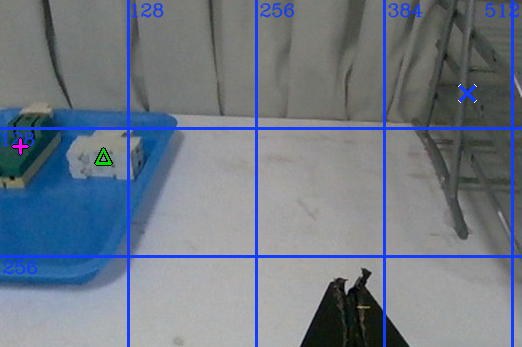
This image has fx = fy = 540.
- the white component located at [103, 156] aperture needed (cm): 8.5
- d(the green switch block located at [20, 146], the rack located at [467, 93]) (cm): 51.2
